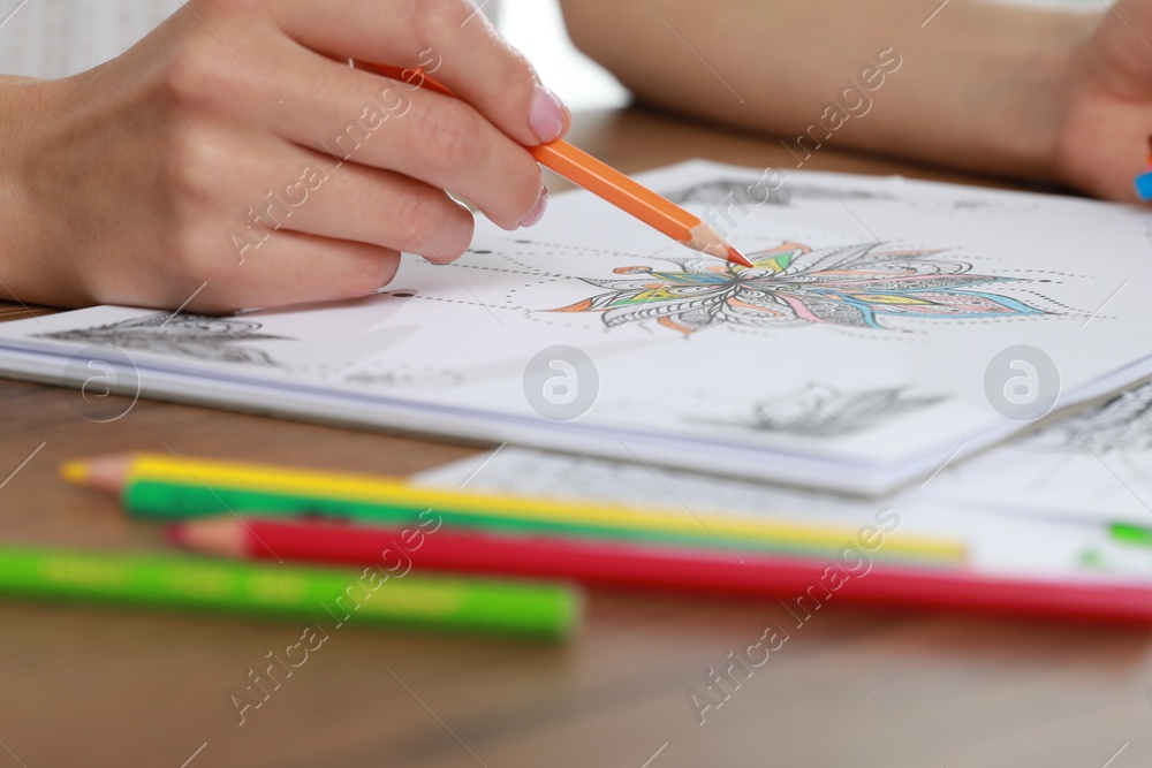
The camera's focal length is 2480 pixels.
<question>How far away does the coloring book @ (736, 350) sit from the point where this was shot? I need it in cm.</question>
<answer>50.1 centimeters</answer>
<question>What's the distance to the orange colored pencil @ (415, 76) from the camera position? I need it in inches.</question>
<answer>21.4 inches</answer>
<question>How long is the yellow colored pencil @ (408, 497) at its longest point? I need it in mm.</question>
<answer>151 millimeters</answer>
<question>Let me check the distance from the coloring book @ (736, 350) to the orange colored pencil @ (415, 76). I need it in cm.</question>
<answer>10.1 centimeters</answer>
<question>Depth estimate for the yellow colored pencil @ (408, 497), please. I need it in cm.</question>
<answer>41.2 centimeters</answer>
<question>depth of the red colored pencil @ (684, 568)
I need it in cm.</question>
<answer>40.0 centimeters</answer>
